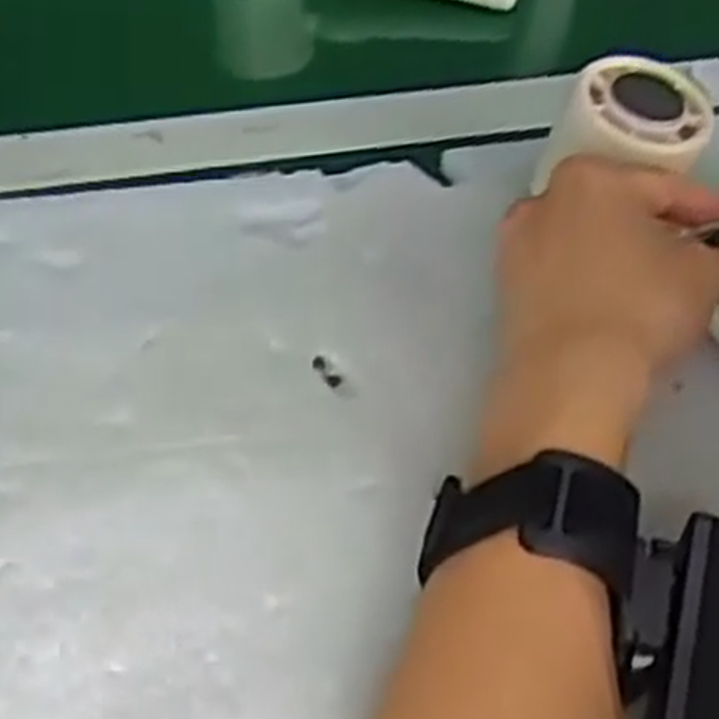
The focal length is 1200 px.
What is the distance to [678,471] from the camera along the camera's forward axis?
41.0cm

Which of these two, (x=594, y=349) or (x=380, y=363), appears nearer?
(x=594, y=349)

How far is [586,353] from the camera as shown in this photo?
0.355 metres

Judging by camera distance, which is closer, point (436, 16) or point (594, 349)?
point (594, 349)

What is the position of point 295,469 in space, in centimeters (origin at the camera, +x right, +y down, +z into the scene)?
(-2.2, 3.7, 39.7)

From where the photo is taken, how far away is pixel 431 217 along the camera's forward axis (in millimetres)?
495

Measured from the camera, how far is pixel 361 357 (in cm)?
43.7

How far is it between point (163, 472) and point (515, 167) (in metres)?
0.221

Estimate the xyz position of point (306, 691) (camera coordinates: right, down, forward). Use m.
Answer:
(-0.015, 0.094, 0.337)

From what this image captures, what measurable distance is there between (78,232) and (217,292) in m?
0.062

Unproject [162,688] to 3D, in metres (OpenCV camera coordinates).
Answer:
(-0.056, 0.093, 0.333)

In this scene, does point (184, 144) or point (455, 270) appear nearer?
point (455, 270)

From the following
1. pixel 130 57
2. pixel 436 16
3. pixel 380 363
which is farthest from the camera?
pixel 130 57

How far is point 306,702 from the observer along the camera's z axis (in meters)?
0.335

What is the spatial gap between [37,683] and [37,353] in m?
0.130

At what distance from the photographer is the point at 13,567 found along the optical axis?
1.158 ft

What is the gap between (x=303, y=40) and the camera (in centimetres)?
68.8

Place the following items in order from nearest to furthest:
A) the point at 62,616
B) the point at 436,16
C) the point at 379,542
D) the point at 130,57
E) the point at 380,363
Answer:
1. the point at 62,616
2. the point at 379,542
3. the point at 380,363
4. the point at 436,16
5. the point at 130,57

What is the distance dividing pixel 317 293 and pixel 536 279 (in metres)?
0.102

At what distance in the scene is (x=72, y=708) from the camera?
1.068 ft

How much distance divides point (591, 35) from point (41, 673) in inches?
30.85

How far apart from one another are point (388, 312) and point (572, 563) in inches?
6.56

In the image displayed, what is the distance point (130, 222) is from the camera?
473 millimetres
